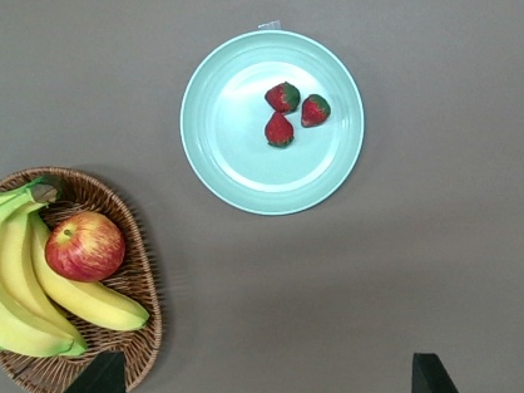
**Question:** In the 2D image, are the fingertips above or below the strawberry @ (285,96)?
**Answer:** below

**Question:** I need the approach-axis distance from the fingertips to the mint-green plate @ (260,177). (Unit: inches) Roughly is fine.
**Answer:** 15 inches

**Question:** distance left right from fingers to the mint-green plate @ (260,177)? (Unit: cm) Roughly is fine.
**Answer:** 4 centimeters left

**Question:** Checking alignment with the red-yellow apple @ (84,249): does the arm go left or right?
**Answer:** left

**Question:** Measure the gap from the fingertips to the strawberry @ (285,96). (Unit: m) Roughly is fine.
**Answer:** 0.38 meters

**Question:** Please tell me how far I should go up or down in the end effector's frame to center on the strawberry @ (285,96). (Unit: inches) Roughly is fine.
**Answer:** 5 inches up

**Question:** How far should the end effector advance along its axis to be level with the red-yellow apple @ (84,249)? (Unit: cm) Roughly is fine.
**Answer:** 33 centimeters

